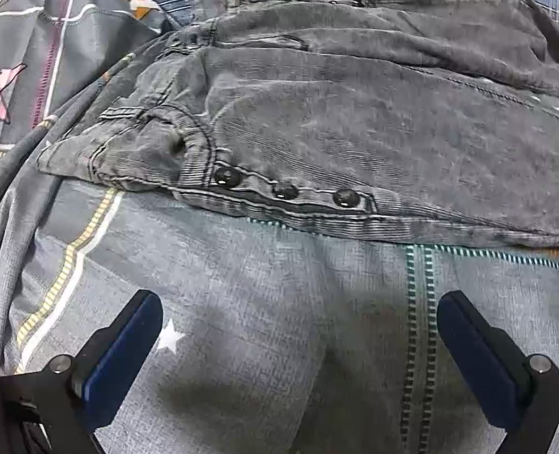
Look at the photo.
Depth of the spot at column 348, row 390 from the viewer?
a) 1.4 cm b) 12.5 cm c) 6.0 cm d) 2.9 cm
b
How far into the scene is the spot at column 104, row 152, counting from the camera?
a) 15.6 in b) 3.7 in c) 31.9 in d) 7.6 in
d
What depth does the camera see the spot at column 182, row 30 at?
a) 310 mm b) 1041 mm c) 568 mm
a
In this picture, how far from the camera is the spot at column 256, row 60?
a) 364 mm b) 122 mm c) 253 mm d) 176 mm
c
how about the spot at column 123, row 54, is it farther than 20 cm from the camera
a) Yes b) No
a
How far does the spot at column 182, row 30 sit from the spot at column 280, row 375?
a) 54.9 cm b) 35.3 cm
b
